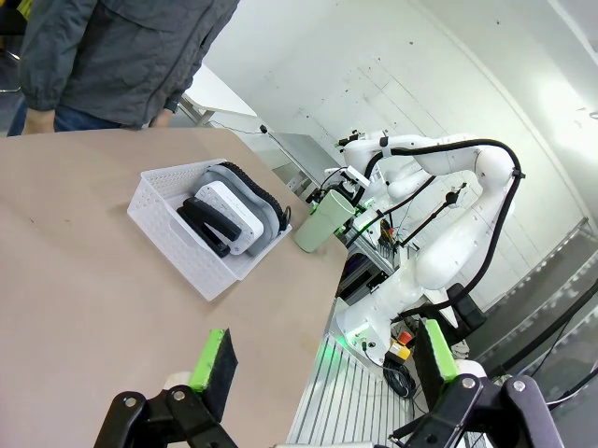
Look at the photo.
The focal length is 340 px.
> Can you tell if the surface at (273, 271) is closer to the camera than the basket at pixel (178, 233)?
No
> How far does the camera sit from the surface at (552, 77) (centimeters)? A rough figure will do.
225 cm
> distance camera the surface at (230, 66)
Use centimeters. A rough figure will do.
297 cm
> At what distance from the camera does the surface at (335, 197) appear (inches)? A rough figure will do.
34 in
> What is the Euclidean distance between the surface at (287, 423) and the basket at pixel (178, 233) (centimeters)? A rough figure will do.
31 cm
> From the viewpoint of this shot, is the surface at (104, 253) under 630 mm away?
Yes
